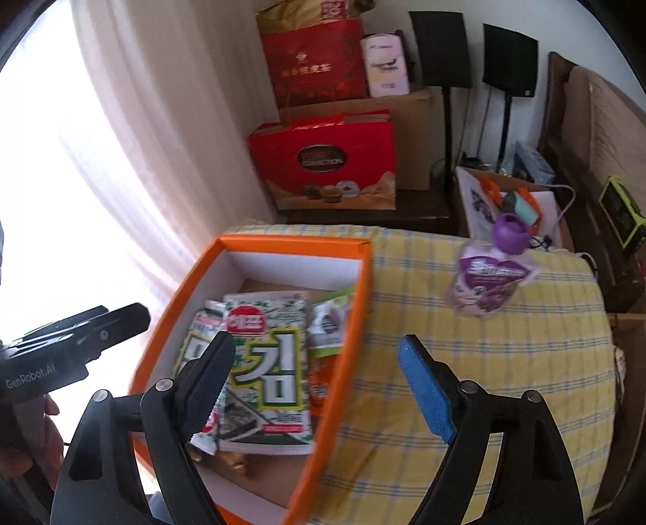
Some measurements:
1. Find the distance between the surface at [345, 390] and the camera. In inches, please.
About 6 inches.
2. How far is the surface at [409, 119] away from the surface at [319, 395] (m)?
About 0.56 meters.
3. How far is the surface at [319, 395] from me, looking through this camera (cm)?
About 19 centimeters.
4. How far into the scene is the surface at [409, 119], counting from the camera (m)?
About 0.46 meters.
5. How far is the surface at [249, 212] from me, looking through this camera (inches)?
About 19 inches.
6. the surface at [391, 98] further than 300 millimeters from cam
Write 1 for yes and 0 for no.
1
